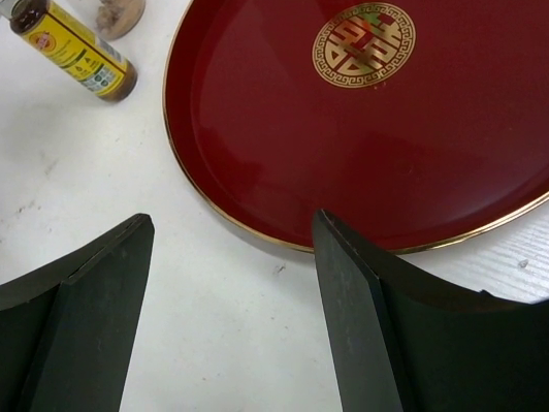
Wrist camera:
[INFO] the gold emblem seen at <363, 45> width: 0.07 meters
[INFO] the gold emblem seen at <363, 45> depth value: 0.28 meters
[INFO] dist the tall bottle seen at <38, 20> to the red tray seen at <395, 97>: 0.26 meters
